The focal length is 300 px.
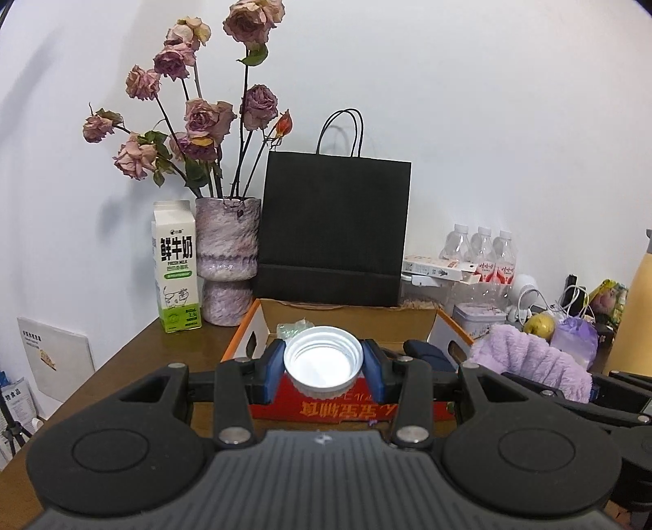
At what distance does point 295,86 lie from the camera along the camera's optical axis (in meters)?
0.56

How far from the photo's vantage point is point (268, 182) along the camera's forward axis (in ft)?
1.67

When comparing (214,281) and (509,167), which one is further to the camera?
(509,167)

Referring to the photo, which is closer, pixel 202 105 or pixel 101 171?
pixel 202 105

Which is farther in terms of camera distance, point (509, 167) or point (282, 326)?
point (509, 167)

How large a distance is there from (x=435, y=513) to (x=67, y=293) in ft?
3.27

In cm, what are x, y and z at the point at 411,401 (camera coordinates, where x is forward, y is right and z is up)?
(7.6, 2.4, -3.5)

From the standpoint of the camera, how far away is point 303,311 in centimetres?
52.4

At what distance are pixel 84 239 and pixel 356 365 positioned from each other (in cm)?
83.2

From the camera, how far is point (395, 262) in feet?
1.73

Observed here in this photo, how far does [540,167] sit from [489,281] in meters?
0.34

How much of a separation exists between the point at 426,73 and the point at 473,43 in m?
0.18

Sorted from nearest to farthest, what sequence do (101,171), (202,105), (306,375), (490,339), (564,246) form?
(306,375) → (490,339) → (202,105) → (101,171) → (564,246)

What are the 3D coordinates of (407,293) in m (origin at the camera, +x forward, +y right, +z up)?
(0.565, 0.159, -0.041)

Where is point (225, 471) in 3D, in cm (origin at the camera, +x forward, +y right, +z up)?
(4.7, -1.9, -3.8)

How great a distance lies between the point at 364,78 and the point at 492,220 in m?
0.43

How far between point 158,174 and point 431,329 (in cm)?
55.6

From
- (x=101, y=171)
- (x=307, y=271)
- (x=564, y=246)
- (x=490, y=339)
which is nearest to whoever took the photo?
(x=490, y=339)

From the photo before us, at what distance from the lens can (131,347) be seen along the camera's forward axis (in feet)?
1.42

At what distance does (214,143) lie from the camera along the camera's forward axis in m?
0.41

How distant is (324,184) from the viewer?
0.51 m

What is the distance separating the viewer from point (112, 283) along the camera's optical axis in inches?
25.90

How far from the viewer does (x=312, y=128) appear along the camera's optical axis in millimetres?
585
